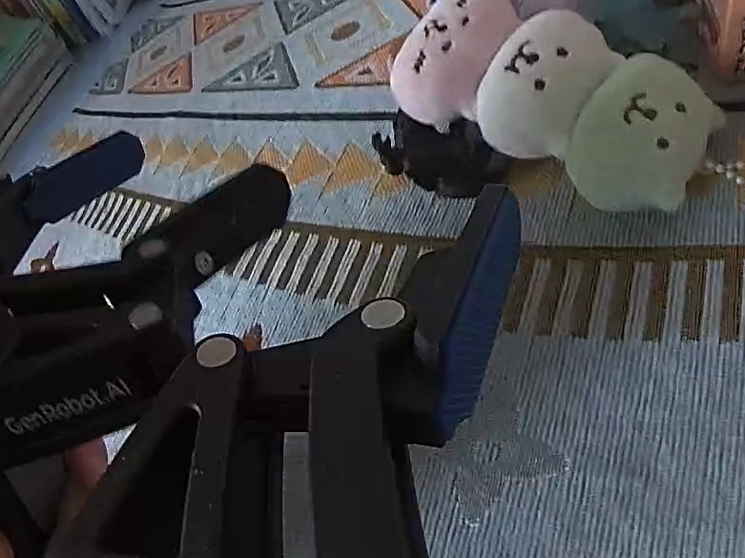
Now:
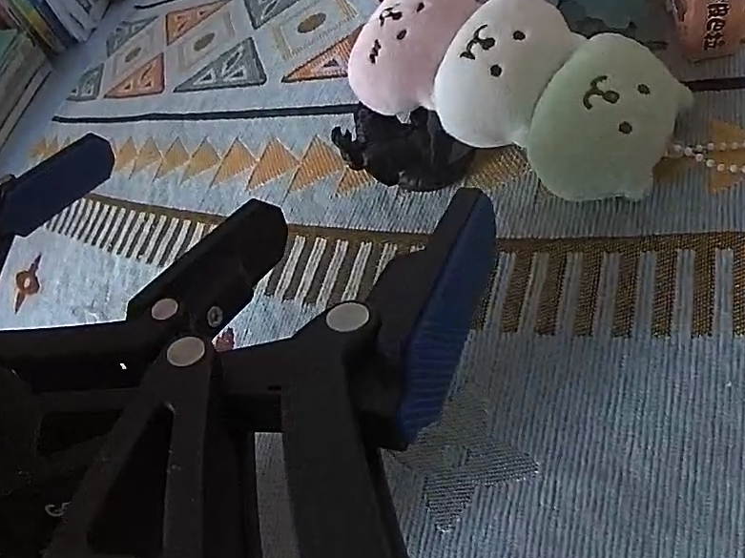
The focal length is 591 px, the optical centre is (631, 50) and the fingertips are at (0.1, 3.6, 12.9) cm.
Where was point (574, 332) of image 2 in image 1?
[607, 336]
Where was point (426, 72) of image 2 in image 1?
[469, 84]
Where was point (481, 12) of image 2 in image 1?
[524, 29]
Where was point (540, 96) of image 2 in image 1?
[581, 111]
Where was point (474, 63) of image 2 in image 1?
[518, 77]
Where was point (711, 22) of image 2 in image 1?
[743, 46]
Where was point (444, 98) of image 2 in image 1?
[487, 110]
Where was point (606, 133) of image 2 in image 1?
[644, 148]
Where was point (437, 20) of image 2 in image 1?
[481, 34]
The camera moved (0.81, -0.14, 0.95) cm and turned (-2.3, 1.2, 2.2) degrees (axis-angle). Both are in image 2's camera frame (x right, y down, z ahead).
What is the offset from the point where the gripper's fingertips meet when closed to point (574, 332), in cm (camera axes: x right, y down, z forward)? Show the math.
Same point in image 1: (607, 336)
Lens distortion: too large to triangulate
Depth by eye: about 14.4 cm
Right of the camera: about -1.5 cm
Down from the camera: about 7.5 cm
From the fingertips = (right, down, depth) - fingertips = (-1.5, 7.5, 14.4) - (0.1, 3.6, 12.9) = (-1.6, 3.9, 1.5) cm
Between the fingers? no
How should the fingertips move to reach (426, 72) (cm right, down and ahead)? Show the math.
Same point in image 1: (469, 84)
Lens distortion: too large to triangulate
Depth by eye: about 17.9 cm
Right of the camera: about -6.5 cm
Down from the camera: about 0.7 cm
From the fingertips = (right, down, depth) - fingertips = (-6.5, 0.7, 17.9) - (0.1, 3.6, 12.9) = (-6.6, -2.9, 5.0) cm
Between the fingers? no
